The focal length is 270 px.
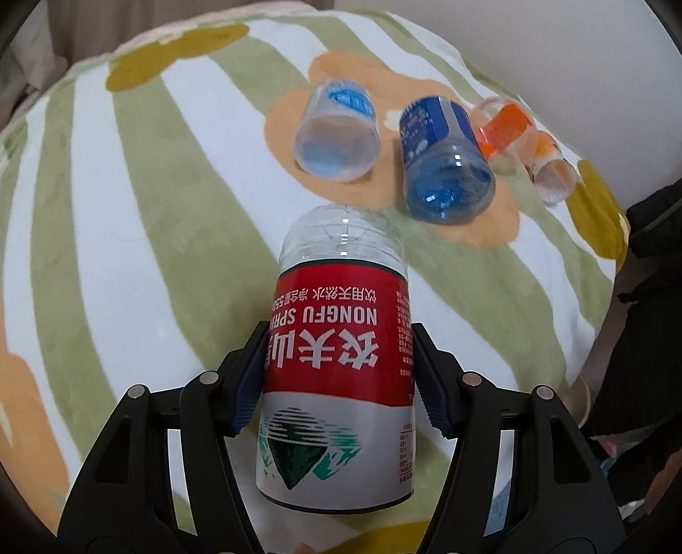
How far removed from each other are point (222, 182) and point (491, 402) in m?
0.197

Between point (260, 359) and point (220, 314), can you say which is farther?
point (220, 314)

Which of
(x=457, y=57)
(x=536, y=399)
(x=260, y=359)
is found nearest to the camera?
(x=536, y=399)

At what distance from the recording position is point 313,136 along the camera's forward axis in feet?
0.534

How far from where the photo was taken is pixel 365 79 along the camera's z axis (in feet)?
0.846

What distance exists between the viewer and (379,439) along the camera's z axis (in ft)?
0.242

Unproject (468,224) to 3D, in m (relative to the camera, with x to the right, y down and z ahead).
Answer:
(0.103, -0.042, 0.194)

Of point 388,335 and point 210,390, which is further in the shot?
point 388,335

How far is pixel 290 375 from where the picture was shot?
0.085 m

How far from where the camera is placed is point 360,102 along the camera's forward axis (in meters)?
0.157

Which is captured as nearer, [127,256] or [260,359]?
[260,359]

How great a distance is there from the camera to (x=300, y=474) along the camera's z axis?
67 millimetres

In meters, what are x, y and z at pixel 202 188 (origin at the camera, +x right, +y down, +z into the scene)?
(-0.099, -0.062, 0.162)

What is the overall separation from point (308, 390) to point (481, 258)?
0.165 metres

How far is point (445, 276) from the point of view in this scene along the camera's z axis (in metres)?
0.172

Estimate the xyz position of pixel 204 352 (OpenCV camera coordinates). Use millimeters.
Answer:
(-74, 42, 126)

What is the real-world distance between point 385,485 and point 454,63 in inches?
22.28

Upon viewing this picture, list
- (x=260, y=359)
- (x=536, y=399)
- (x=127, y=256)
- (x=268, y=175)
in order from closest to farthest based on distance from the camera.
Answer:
(x=536, y=399)
(x=260, y=359)
(x=127, y=256)
(x=268, y=175)

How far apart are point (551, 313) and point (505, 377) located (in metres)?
0.087

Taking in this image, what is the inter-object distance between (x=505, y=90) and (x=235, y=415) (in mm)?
623

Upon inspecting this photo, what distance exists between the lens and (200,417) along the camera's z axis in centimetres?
6.0

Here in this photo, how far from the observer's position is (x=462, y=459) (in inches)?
1.93

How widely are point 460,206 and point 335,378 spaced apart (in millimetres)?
154
